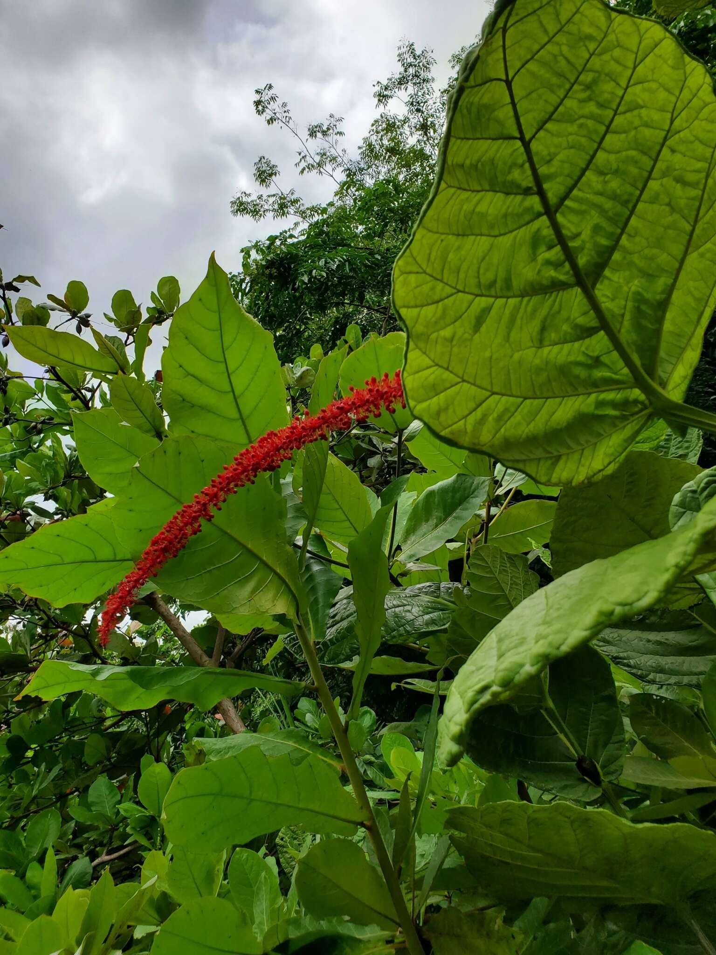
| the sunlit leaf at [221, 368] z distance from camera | 48.9 cm |
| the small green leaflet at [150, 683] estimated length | 17.8 cm |
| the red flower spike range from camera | 45.2 cm |
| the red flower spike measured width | 1.8 cm |
